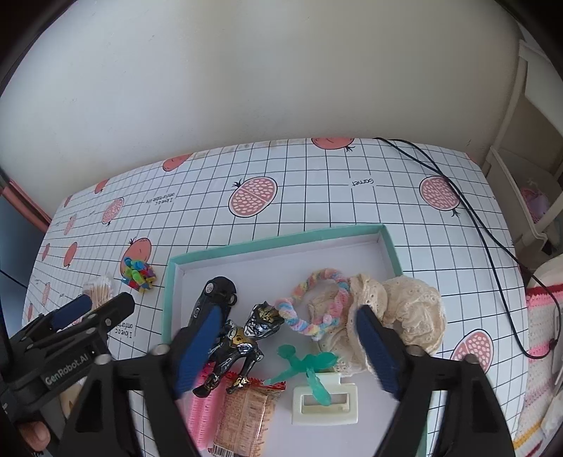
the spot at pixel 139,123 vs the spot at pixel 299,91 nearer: The spot at pixel 299,91.
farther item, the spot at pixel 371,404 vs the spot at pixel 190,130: The spot at pixel 190,130.
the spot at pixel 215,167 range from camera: 32.5 cm.
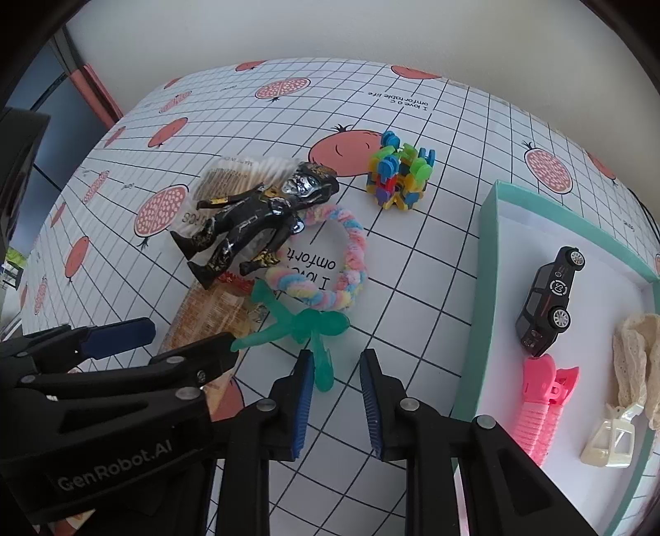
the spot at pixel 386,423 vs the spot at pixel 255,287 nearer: The spot at pixel 386,423.
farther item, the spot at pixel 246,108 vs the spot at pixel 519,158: The spot at pixel 246,108.
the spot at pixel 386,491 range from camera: 10.3 cm.
